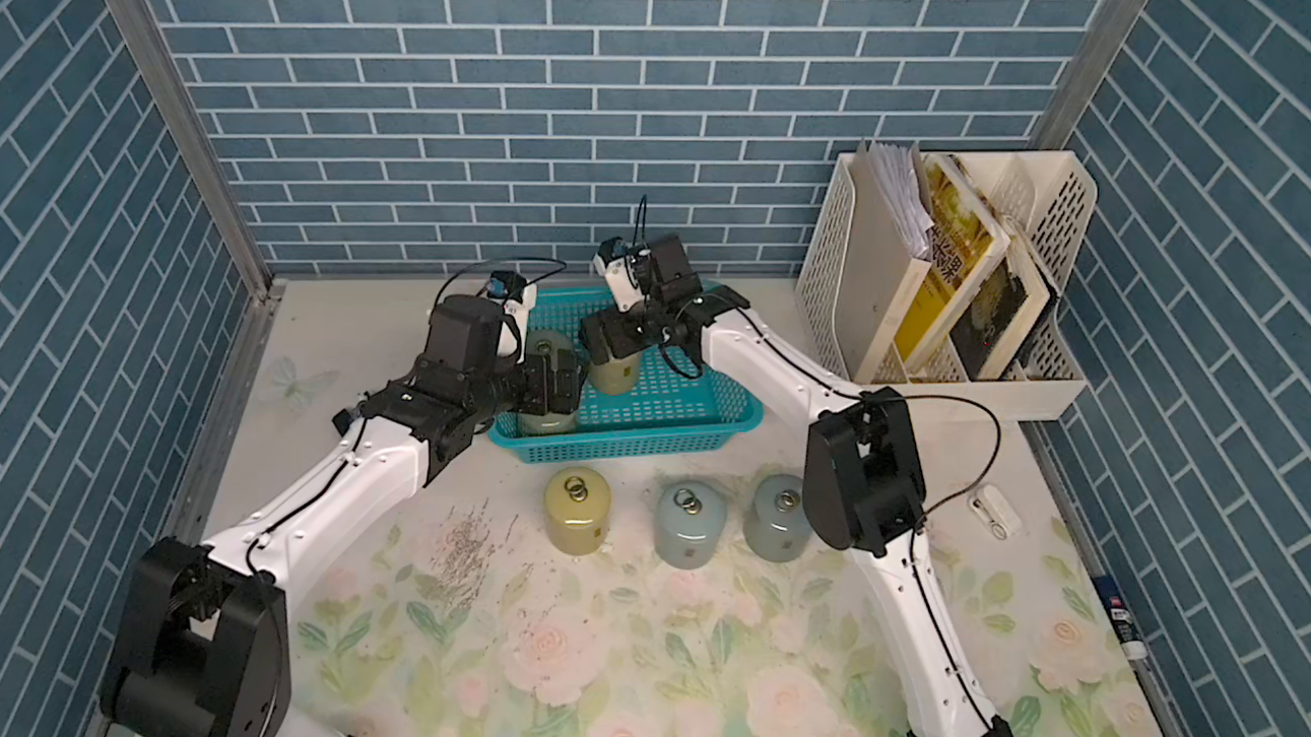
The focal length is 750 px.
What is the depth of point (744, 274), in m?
1.267
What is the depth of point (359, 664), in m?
0.849
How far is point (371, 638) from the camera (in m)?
0.867
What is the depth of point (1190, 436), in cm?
82.5
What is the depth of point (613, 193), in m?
1.161
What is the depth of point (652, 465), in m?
1.005
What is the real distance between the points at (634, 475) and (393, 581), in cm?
33.2
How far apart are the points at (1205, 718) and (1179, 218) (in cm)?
55.2
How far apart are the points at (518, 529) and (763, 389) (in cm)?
39.8
